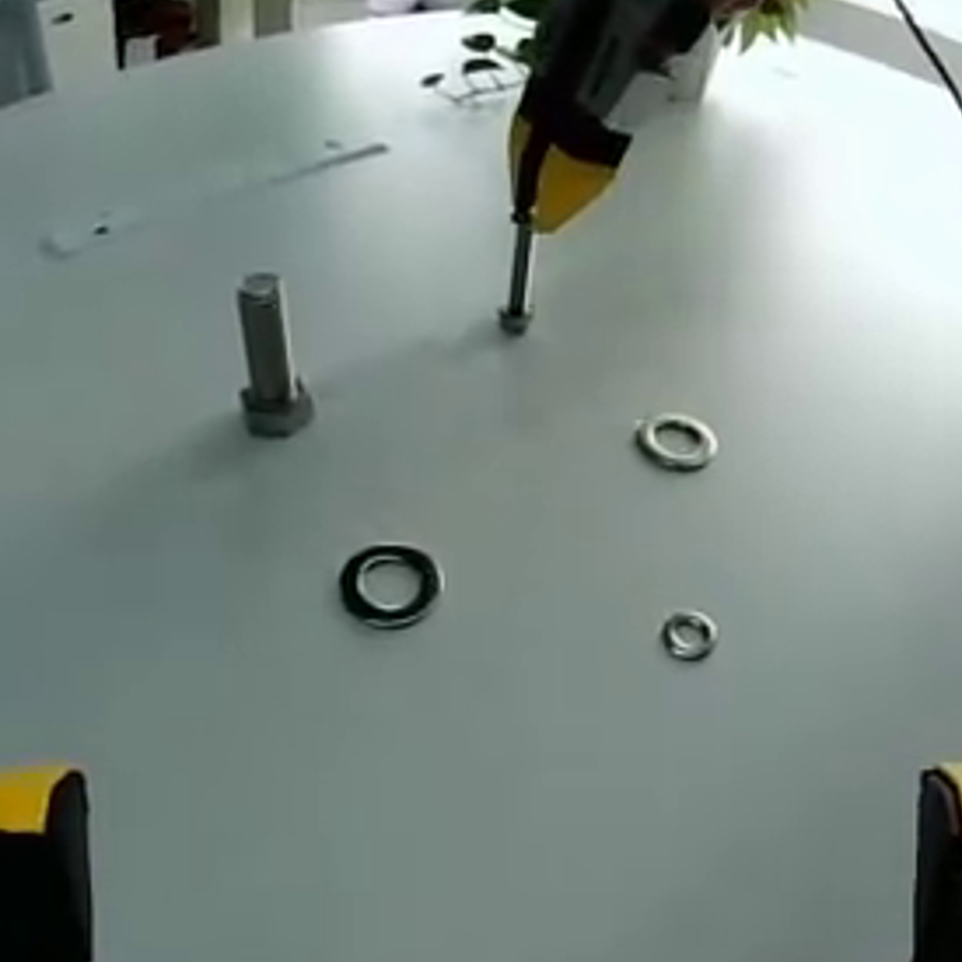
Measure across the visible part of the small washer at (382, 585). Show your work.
Actual size: about 3.5 cm
Edges: (341, 585), (442, 585)
Size in the image = 442 - 341 = 101 px
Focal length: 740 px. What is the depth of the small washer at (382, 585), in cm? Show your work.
Distance from the camera = focal length * actual size / size in the image = 740 * 3.5 / 101 = 25.6 cm
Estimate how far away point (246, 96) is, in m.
0.715
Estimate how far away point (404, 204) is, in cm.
48.8
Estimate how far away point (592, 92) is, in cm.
27.1
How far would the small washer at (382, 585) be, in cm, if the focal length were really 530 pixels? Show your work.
Distance from the camera = focal length * actual size / size in the image = 530 * 3.5 / 101 = 18.4 cm
